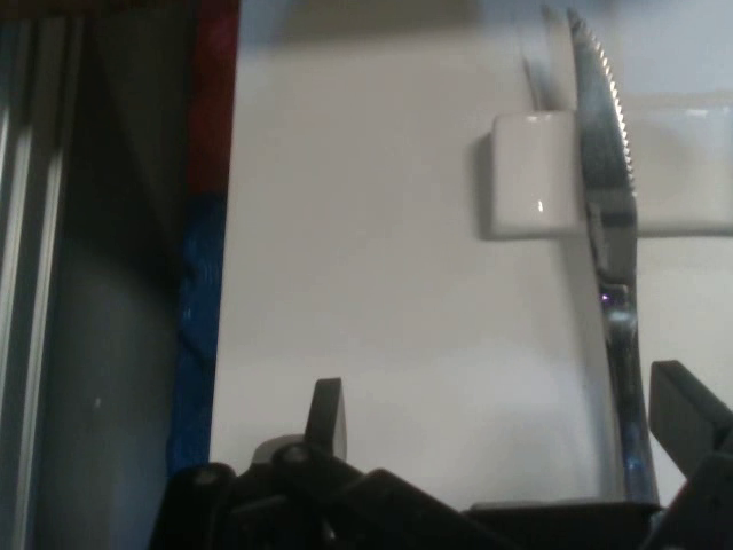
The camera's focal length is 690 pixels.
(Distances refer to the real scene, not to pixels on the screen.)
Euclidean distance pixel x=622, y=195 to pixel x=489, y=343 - 3 inches
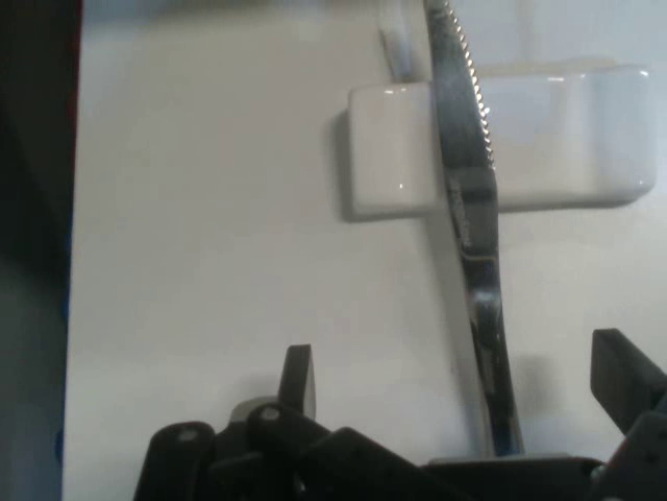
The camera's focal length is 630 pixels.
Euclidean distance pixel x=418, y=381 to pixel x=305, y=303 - 2 inches
